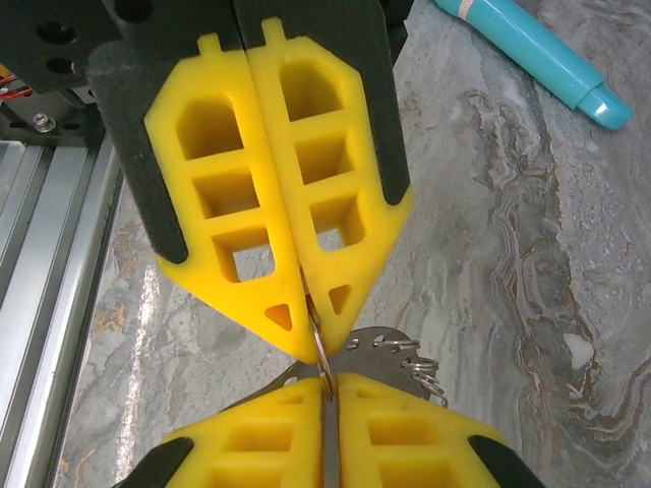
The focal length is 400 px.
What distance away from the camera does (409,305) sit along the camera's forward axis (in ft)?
0.81

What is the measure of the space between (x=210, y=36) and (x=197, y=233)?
0.03 metres

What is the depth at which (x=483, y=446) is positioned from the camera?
0.197 ft

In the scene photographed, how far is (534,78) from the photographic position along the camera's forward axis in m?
0.36

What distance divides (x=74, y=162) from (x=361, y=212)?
0.27 m

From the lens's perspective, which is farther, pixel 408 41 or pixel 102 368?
pixel 408 41

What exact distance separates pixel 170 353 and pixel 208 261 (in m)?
0.17

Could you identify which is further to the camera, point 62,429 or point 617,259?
point 617,259

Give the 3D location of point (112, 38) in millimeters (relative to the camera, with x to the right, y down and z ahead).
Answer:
(-45, -43, 82)

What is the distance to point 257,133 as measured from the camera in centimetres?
7.0

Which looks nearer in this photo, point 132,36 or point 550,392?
point 132,36

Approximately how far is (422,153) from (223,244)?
25.7 centimetres

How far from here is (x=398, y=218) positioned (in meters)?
0.08

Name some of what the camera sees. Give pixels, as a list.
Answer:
- keyring [318, 351]

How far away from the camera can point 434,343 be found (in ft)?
0.78

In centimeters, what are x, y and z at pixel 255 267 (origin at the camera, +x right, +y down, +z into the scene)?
(-4.5, 1.5, 25.0)

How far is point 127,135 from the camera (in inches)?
2.62

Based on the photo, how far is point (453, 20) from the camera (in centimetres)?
38.8
